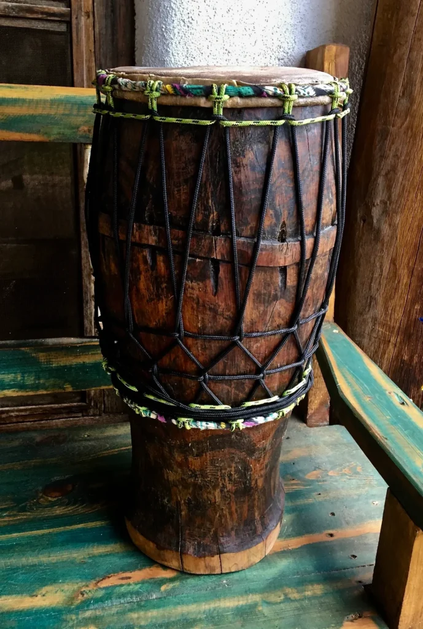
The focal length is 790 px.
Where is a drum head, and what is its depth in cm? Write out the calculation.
Position in the image: (227, 75)
Endpoints: (108, 71), (333, 77)
Span in the image = sqrt((333 - 108)^2 + (77 - 71)^2) = 225 px
Physical span: about 25.1 cm
Distance = focal length * physical span / span in the image = 790 * 25.1 / 225 = 88.1 cm
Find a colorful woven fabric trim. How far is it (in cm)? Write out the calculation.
Position in the image: (229, 88)
Endpoints: (97, 85), (350, 93)
Span in the image = sqrt((350 - 97)^2 + (93 - 85)^2) = 253 px
Physical span: about 27.3 cm
Distance = focal length * physical span / span in the image = 790 * 27.3 / 253 = 85.2 cm
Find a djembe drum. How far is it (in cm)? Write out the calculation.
Position in the image: (214, 290)
Endpoints: (199, 569), (221, 71)
Span in the image = sqrt((221 - 199)^2 + (569 - 71)^2) = 498 px
Physical span: about 58.4 cm
Distance = focal length * physical span / span in the image = 790 * 58.4 / 498 = 92.6 cm
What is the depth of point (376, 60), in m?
1.27
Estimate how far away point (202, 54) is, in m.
1.21
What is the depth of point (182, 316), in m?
0.92
